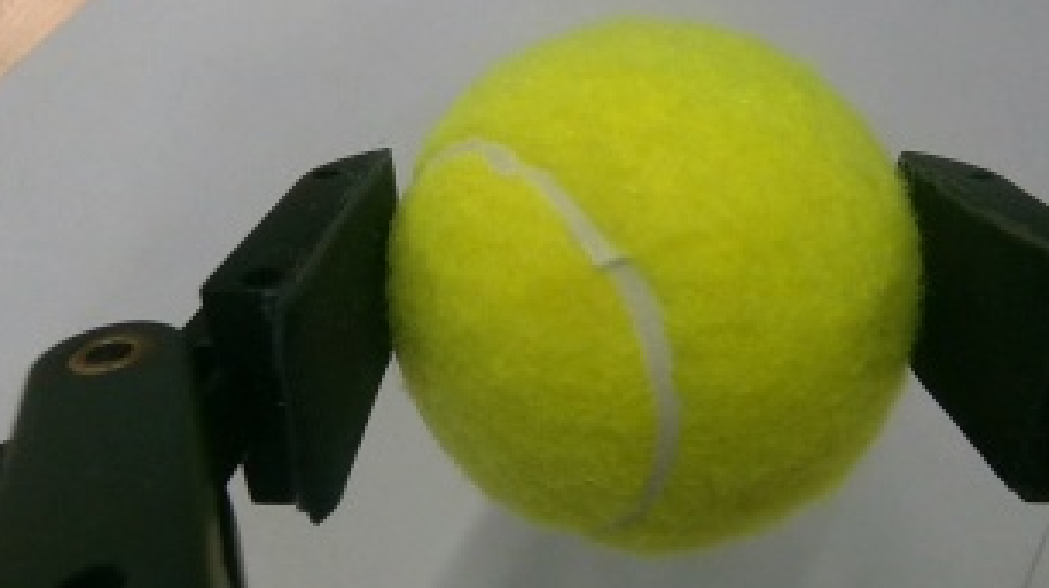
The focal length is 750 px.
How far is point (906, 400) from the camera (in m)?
0.181
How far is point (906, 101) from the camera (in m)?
0.214
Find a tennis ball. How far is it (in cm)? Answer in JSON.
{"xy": [651, 259], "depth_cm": 8.0}
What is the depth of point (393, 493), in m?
0.172
